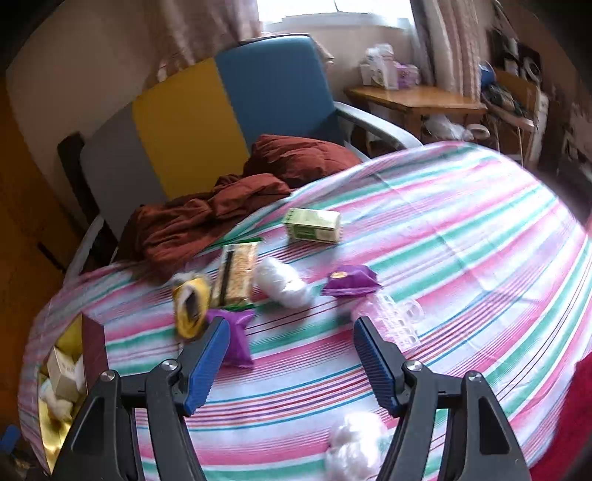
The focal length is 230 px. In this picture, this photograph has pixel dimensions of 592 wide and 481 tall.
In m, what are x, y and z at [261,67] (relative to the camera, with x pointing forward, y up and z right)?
(0.599, 0.688, -0.105)

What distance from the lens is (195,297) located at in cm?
23.1

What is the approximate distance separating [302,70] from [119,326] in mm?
934

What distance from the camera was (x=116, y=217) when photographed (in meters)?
0.805

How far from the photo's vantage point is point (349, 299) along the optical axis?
0.780 feet

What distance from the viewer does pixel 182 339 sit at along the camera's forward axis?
0.807 ft

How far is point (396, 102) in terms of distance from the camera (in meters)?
0.600

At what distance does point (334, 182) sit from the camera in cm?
34.9

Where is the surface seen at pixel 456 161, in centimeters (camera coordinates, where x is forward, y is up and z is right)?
(34.7, 20.3, 34.5)

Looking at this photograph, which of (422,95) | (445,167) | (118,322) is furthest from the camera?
(422,95)

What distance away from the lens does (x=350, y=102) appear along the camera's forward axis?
0.942m

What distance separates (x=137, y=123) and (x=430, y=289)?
1020mm

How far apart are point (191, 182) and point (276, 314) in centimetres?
75.5

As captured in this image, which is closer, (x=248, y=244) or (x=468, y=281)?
(x=468, y=281)

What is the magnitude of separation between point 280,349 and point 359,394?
92 millimetres

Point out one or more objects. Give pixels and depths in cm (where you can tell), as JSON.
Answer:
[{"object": "snack bar", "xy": [237, 274], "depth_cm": 27.1}, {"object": "clear blister pack", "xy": [392, 315]}, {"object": "yellow pouch", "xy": [191, 300], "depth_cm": 23.0}, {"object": "white plastic wad", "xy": [352, 440], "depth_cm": 12.5}, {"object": "dark red cloth", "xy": [207, 215], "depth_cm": 34.6}, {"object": "green box", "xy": [313, 226], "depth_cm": 28.1}]

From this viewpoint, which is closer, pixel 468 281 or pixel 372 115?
pixel 468 281

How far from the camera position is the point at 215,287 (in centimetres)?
26.5
